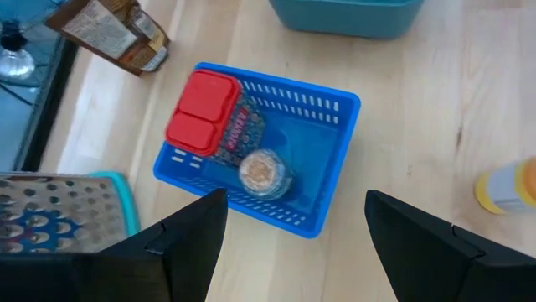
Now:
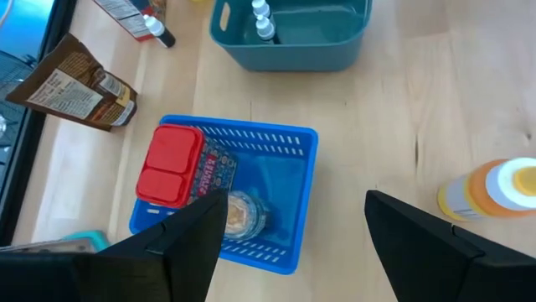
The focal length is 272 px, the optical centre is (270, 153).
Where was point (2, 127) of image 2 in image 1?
[31, 68]
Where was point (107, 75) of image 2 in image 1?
[143, 14]
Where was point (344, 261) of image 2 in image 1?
[364, 236]
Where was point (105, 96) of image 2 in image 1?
[138, 37]
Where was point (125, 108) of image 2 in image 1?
[156, 54]
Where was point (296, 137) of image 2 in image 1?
[335, 103]
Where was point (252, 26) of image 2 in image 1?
out of view
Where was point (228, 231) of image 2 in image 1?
[252, 188]
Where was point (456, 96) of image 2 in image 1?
[517, 82]
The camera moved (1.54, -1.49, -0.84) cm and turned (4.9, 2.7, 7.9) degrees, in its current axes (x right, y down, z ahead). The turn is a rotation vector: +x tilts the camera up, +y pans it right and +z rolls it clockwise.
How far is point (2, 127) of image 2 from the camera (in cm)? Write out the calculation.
Match in image 1: (31, 68)
Lens distortion: small
Corrected for the turn = (31, 68) rotated by (-4.9, -2.7, -7.9) degrees = (4, 125)
Disparity in x = 4 - 2 = 2 px, too small to triangulate
Depth by eye ≈ 135.1 cm
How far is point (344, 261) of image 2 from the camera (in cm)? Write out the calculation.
Match in image 1: (364, 236)
Lens distortion: small
Corrected for the turn = (364, 236) rotated by (-4.9, -2.7, -7.9) degrees = (364, 247)
Disparity in x = 364 - 344 = 20 px
Pixels from centre = 364 - 270 = 94 px
Depth = (focal length · move right - pixels from centre · move ahead) / disparity = (272 · 1.54 - 94 · (-0.84)) / 20 = (418.88 - (-78.96)) / 20 = 497.84 / 20 = 24.9 cm
